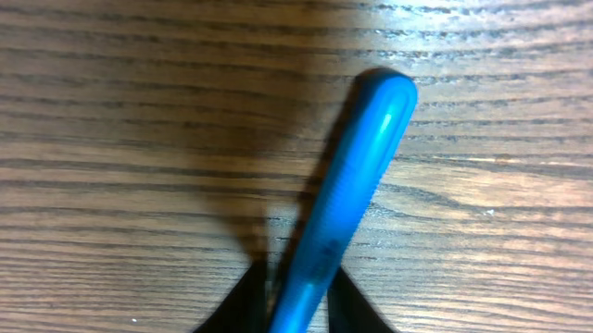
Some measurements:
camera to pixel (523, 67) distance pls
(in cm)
6.5 centimetres
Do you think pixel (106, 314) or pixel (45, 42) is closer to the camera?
pixel (45, 42)
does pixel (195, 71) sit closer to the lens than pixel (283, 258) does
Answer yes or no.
yes
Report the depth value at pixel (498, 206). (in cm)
8.3 centimetres
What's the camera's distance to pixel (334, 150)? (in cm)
7.6 centimetres
